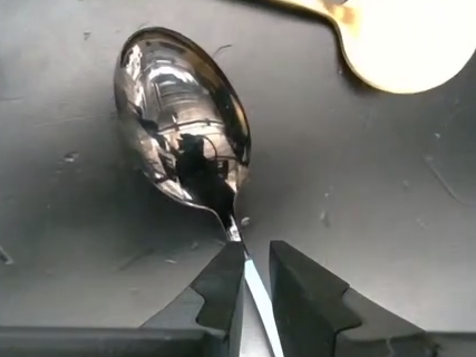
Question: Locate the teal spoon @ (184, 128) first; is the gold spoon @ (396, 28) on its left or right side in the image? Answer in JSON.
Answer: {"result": "right"}

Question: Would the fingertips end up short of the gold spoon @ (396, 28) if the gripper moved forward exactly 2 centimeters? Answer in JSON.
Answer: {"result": true}

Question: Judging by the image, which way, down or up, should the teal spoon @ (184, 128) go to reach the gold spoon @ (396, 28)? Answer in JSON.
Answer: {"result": "up"}

